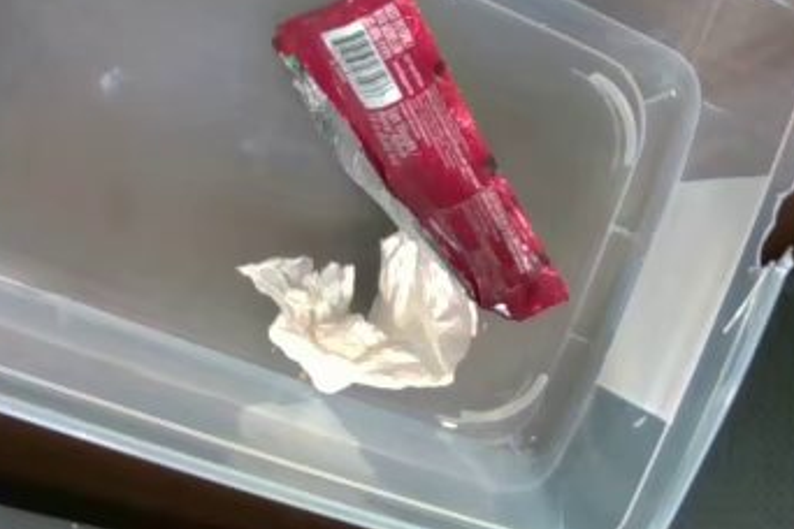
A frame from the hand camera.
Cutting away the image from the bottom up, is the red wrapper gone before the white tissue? No.
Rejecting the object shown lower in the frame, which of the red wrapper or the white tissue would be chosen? The red wrapper.
